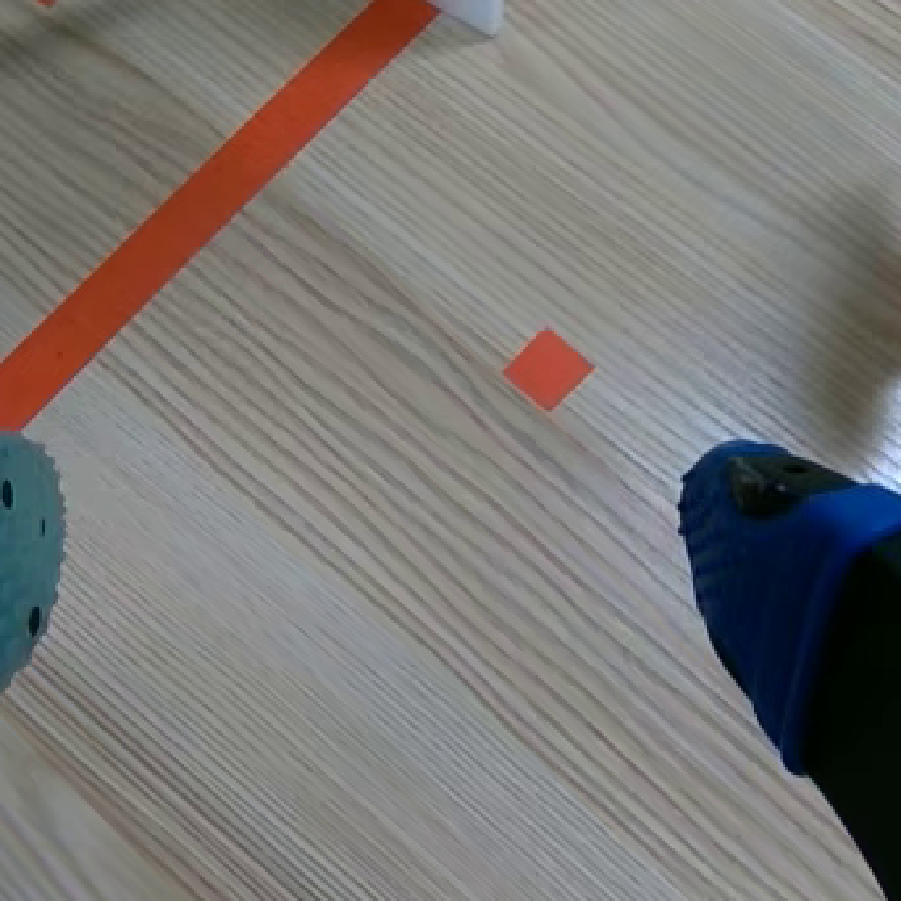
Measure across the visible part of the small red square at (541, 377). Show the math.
True size ~ 2.1 cm
Endpoints: (526, 395), (569, 346)
Size in pixels = sqrt((569 - 526)**2 + (395 - 346)**2) = 65 px
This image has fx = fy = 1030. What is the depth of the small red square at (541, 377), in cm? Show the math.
Distance from the camera = focal length * true size / size in pixels = 1030 * 2.1 / 65 = 33.3 cm
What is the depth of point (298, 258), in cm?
32.3
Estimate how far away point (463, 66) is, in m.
0.342
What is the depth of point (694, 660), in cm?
29.3
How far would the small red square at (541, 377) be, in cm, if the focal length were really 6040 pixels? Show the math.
Distance from the camera = focal length * true size / size in pixels = 6040 * 2.1 / 65 = 195.1 cm
